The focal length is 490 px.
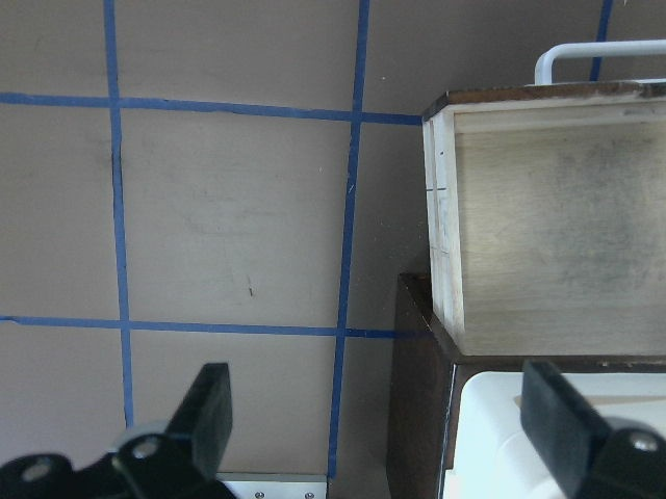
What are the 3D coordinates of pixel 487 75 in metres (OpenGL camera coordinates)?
(0.147, 0.174, -0.489)

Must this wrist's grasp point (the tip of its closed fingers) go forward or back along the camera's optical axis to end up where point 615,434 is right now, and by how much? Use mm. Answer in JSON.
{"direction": "back", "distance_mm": 57}

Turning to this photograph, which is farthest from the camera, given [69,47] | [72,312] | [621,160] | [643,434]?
[72,312]

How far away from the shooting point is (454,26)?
1.566 feet

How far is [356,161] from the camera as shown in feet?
1.65

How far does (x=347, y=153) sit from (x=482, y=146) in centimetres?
14.9

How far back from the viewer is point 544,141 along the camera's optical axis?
405mm

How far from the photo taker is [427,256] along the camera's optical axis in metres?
0.53

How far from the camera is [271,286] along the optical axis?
0.53 m

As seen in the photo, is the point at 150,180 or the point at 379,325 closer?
the point at 150,180

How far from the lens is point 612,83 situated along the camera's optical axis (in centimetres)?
33.5

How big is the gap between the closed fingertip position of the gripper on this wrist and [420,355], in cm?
27.2

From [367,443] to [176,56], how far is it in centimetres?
47.5

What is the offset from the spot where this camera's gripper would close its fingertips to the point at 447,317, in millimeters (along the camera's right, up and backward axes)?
(71, -15, -217)

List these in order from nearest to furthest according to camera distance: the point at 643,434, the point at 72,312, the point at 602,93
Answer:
the point at 643,434 < the point at 602,93 < the point at 72,312

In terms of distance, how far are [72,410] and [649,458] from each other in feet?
2.00

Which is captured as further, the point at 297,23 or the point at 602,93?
the point at 297,23

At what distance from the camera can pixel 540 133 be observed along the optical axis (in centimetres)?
40.5

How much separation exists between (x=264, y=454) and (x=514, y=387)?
0.37 m

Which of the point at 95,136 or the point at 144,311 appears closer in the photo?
the point at 95,136

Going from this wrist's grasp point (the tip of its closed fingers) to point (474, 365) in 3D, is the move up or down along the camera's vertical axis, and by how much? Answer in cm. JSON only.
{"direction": "down", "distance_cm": 4.1}

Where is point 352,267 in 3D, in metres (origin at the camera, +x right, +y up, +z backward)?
(0.012, -0.021, -0.530)

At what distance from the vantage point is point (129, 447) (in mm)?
97

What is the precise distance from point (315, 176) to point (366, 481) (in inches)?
14.84

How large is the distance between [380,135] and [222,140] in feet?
0.53

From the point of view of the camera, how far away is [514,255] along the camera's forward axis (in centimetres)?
41.1

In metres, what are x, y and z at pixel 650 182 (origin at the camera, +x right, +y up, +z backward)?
(0.263, 0.056, -0.412)
